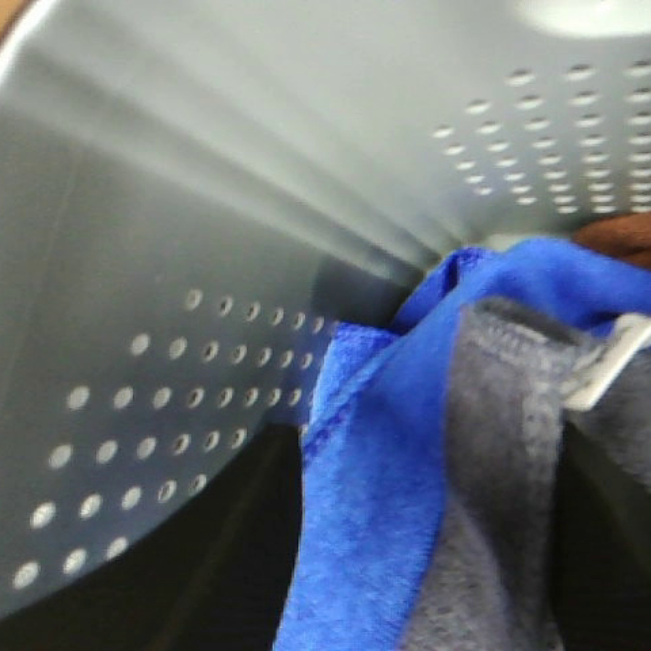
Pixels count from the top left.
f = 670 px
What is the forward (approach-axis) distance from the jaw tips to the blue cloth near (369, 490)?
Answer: 0.7 inches
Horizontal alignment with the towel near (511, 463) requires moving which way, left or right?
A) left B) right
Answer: B
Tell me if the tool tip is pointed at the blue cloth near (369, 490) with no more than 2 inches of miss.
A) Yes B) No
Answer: A
